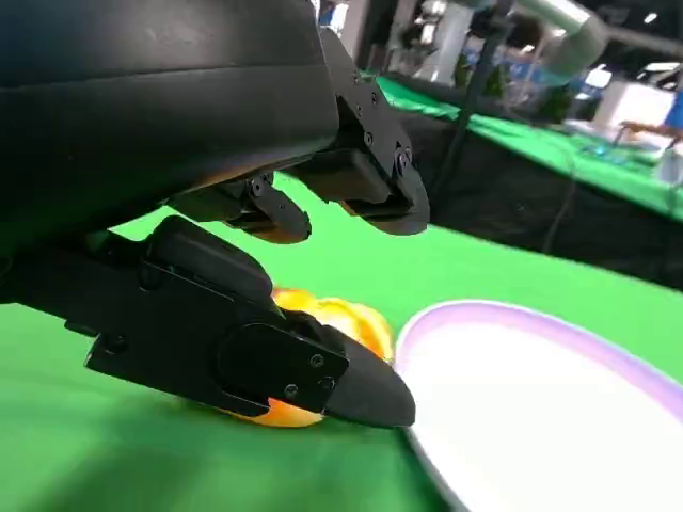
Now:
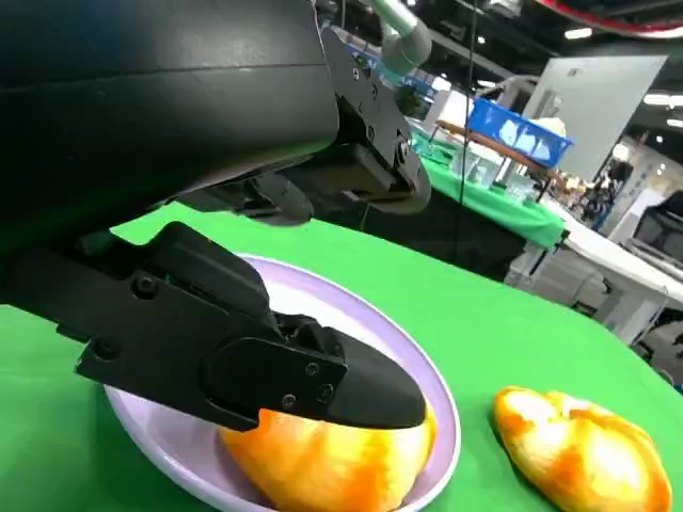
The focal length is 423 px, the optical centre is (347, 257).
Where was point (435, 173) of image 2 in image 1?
[633, 181]
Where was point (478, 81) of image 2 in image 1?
[648, 66]
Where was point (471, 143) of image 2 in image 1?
[677, 144]
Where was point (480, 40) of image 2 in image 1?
[650, 17]
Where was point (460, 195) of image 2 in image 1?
[669, 207]
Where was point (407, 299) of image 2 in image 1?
[654, 340]
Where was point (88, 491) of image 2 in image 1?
out of view
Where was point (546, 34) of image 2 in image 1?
out of view
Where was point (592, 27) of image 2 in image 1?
out of view
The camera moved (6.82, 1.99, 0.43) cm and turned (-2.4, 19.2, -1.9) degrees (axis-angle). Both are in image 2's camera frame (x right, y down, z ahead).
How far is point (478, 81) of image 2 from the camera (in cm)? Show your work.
In image 1: (648, 66)
Lens distortion: small
Corrected for the turn = (648, 66) rotated by (2.4, -19.2, 1.9) degrees = (479, 83)
Parallax in y = 83 - 81 = 2 px, too small to triangulate
Depth ≈ 557.7 cm
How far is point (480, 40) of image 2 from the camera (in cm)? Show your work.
In image 1: (650, 17)
Lens distortion: small
Corrected for the turn = (650, 17) rotated by (2.4, -19.2, 1.9) degrees = (482, 40)
Parallax in x = 482 - 480 = 2 px, too small to triangulate
Depth ≈ 535.5 cm
